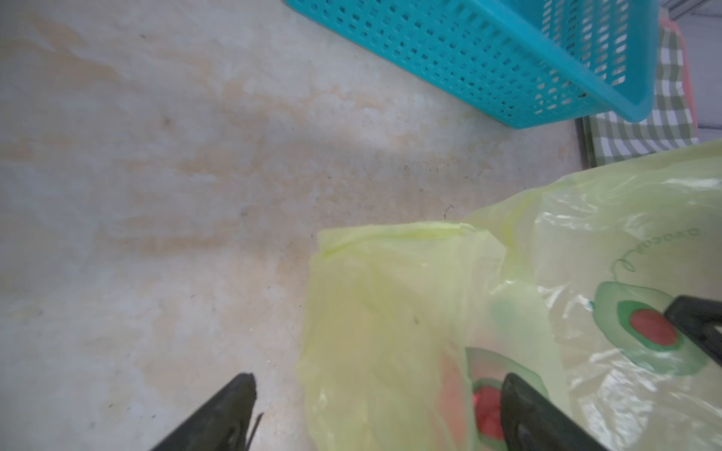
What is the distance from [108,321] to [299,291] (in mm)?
115

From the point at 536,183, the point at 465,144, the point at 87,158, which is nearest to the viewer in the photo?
the point at 87,158

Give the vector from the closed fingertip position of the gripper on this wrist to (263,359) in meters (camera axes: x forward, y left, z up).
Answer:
(0.090, 0.077, -0.034)

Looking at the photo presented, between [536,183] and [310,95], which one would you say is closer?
[310,95]

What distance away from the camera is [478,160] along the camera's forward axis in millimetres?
278

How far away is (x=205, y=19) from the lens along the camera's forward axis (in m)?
0.18

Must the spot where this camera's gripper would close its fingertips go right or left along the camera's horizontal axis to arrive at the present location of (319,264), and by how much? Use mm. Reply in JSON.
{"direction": "left", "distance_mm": 40}

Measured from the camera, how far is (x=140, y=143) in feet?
0.54

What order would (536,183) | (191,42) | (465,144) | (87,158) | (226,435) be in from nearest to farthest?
1. (226,435)
2. (87,158)
3. (191,42)
4. (465,144)
5. (536,183)

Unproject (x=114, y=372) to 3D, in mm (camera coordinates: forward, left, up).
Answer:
(154, 155, -77)

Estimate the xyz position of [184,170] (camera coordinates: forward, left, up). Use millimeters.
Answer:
(174, 127, 43)

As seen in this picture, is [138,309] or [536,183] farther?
[536,183]

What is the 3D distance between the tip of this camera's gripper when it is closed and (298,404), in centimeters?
13.0

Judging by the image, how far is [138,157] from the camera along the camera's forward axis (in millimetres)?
165

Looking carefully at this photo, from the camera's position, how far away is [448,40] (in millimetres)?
192

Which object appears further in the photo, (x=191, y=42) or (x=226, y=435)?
(x=191, y=42)

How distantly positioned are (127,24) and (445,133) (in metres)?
0.26

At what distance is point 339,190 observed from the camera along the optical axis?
8.48 inches

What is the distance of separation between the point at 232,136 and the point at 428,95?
0.616 feet

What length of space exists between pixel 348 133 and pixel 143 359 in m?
0.21

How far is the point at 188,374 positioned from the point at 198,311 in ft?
0.13

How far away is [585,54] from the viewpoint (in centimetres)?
26.1

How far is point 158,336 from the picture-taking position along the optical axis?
0.16 m

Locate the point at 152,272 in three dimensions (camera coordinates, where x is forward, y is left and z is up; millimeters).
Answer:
(164, 140, -22)

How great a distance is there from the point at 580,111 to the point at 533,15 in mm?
171

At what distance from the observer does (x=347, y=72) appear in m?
0.22

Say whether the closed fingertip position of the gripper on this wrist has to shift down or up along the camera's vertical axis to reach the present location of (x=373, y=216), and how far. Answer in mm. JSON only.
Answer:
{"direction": "up", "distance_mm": 67}
